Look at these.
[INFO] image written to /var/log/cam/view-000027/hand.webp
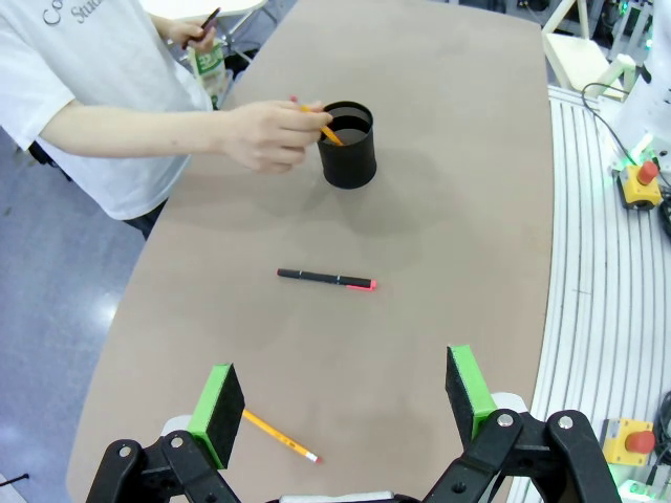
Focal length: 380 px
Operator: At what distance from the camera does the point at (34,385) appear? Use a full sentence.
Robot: From the lens, the point at (34,385) is about 149.7 centimetres away.
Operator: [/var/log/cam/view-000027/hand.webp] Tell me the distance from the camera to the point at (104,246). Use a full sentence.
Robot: The scene depth at the point at (104,246) is 176.6 centimetres.
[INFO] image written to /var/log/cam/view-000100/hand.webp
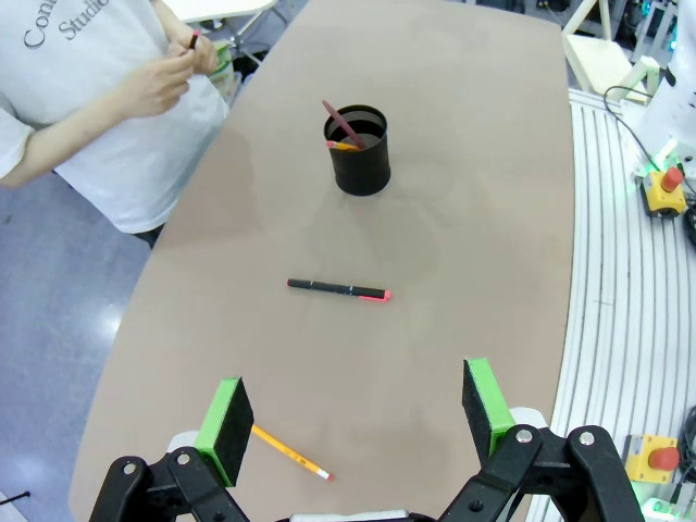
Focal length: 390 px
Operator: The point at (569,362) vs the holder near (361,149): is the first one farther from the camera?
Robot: Yes.
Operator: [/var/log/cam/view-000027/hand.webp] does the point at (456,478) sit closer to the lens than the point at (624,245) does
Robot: Yes.
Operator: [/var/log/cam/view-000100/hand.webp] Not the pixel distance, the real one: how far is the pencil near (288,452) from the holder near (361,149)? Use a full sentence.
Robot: The direct distance between the pencil near (288,452) and the holder near (361,149) works out to 37.5 centimetres.
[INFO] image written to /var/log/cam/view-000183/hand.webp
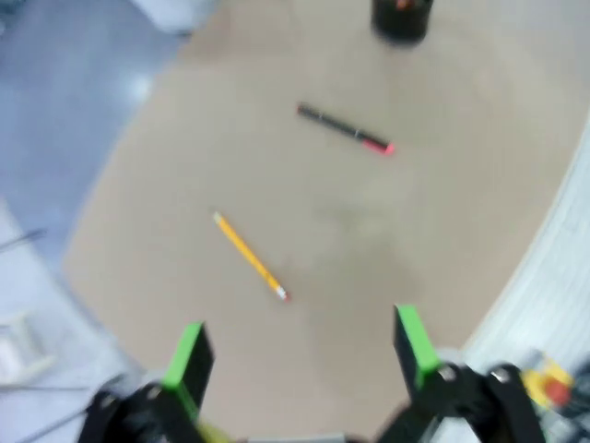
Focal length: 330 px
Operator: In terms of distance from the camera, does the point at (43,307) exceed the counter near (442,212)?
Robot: Yes.
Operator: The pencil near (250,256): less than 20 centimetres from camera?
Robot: No.
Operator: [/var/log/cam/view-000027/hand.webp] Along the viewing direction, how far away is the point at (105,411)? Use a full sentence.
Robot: The point at (105,411) has a depth from the camera of 46.6 centimetres.
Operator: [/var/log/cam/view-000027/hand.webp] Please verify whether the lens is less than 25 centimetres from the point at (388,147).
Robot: No.
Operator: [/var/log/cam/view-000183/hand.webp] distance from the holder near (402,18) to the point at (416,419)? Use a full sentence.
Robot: Taking depth into account, the holder near (402,18) and the point at (416,419) are 41.2 centimetres apart.
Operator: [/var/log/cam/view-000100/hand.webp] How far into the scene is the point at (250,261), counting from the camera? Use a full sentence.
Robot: In camera coordinates, the point at (250,261) has a depth of 53.9 centimetres.
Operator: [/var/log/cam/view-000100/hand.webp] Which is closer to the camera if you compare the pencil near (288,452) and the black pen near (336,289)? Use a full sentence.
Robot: Of the pencil near (288,452) and the black pen near (336,289), the one in front from the camera's view is the pencil.
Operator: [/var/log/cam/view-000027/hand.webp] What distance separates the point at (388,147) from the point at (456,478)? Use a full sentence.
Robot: The real-world distance between the point at (388,147) and the point at (456,478) is approximately 55.8 centimetres.
